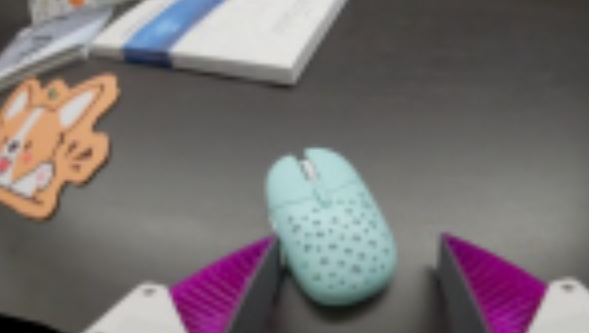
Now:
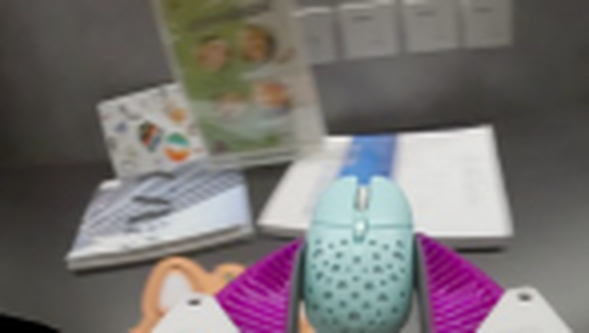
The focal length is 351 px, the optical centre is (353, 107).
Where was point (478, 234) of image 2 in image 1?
[259, 60]
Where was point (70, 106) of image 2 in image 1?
out of view
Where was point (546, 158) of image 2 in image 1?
[421, 13]
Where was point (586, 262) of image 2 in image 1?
[398, 132]
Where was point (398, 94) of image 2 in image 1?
out of view
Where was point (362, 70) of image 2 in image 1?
out of view
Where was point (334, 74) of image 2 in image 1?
out of view
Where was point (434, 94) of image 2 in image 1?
out of view
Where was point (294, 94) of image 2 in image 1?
out of view
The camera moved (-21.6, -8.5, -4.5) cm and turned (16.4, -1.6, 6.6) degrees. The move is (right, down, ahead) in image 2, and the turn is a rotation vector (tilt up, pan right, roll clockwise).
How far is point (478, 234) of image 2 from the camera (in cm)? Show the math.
In image 1: (259, 60)
Lens distortion: too large to triangulate
Depth by eye ≈ 35.6 cm
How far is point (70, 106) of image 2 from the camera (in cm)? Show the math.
In image 1: out of view, so can't triangulate
Depth by eye ≈ 58.3 cm
